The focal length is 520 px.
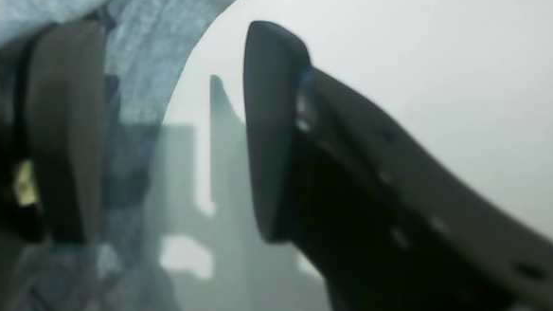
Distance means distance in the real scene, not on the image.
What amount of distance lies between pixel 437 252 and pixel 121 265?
15.3 cm

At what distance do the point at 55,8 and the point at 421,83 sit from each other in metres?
0.128

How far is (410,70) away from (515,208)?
0.066 m

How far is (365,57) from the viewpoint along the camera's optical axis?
188 mm

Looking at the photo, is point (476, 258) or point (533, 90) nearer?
point (476, 258)

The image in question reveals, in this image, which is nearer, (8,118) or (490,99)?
(8,118)

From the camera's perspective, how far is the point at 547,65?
0.645 feet

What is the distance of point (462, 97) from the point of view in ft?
0.643

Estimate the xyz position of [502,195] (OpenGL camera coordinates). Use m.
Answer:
(0.082, -0.013, -0.208)

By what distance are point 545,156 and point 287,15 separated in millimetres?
108

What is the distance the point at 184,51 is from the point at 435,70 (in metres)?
0.089

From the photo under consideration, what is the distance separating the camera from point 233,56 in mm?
182

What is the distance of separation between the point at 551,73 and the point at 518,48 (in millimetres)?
15

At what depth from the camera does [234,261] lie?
204mm

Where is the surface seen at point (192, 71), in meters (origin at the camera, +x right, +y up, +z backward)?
(-0.030, 0.030, -0.183)

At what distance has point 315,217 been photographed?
9.1 cm

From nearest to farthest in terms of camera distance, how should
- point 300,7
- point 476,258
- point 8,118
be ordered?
point 476,258
point 8,118
point 300,7

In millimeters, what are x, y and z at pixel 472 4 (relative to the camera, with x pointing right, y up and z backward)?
(68, 53, -187)

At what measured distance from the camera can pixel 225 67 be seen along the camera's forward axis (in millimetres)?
183

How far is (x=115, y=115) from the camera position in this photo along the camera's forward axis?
7.08 inches

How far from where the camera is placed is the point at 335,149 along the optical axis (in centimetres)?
8.0

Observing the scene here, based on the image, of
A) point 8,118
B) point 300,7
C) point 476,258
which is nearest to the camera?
point 476,258
